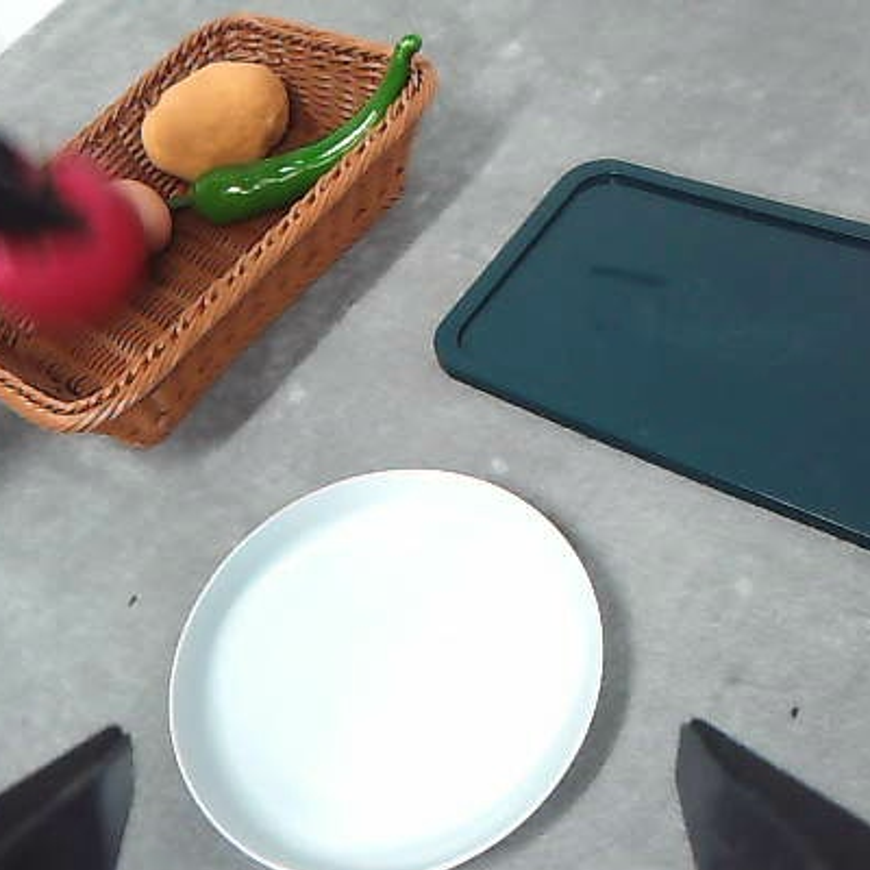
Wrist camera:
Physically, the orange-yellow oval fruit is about 0.09 m in length.
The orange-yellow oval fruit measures 0.06 m across.
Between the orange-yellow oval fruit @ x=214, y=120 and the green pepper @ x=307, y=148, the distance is 0.06 m.
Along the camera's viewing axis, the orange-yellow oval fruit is 0.57 m out.
